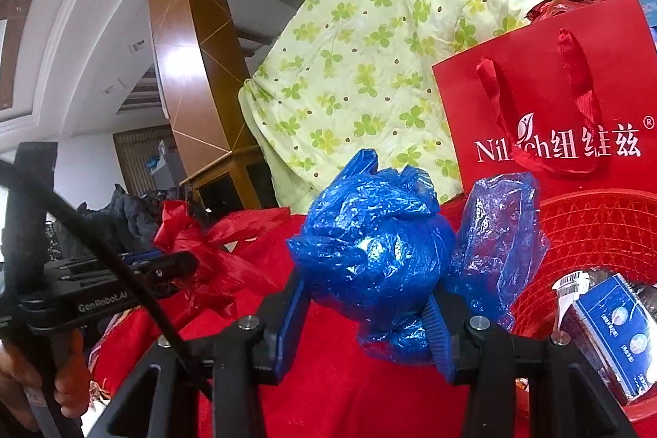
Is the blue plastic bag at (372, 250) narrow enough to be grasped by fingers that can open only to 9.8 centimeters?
Yes

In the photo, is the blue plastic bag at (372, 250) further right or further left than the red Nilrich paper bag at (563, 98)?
left

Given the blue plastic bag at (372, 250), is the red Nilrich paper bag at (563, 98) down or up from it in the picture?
up

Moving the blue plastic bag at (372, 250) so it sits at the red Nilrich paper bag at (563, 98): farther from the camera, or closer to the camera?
farther

